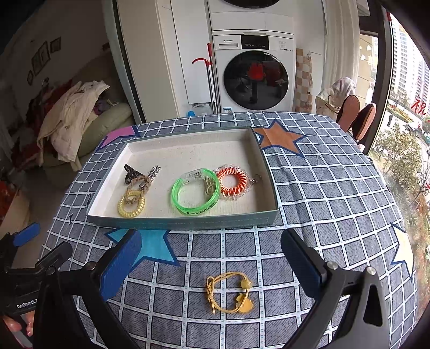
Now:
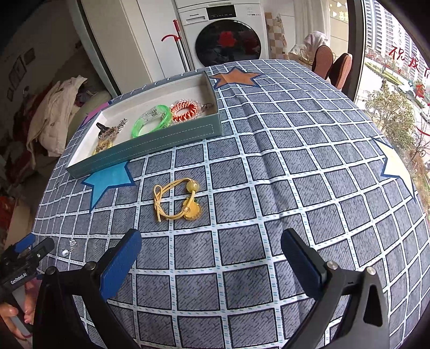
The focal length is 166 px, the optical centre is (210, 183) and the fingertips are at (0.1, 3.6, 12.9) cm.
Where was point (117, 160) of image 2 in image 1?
[154, 227]
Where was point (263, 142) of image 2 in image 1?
[309, 239]
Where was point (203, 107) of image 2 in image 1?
[252, 181]
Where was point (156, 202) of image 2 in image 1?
[210, 295]
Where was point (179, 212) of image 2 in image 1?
[234, 307]
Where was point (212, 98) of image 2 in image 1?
[262, 171]
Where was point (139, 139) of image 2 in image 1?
[186, 219]
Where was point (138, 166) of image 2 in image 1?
[181, 243]
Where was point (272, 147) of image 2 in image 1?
[316, 245]
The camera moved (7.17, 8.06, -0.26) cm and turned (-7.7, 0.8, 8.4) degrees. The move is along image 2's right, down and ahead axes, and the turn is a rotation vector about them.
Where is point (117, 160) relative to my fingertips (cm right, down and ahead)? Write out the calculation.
Match in image 1: (154, 227)
Lens distortion: too large to triangulate
Depth ≈ 22.9 cm
Right of the camera ≈ -14.5 cm
Down from the camera ≈ -3.6 cm
From the fingertips = (right, down, depth) - fingertips = (-14.5, -3.6, 22.9) - (0.1, 3.6, 12.9) = (-14.6, -7.2, 10.0) cm
Between the fingers? no
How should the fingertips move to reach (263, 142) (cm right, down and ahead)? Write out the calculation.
Match in image 1: (309, 239)
Lens distortion: too large to triangulate
Depth ≈ 19.6 cm
Right of the camera ≈ 6.7 cm
Down from the camera ≈ -5.1 cm
From the fingertips = (right, down, depth) - fingertips = (6.7, -5.1, 19.6) - (0.1, 3.6, 12.9) = (6.6, -8.7, 6.7) cm
Between the fingers? no
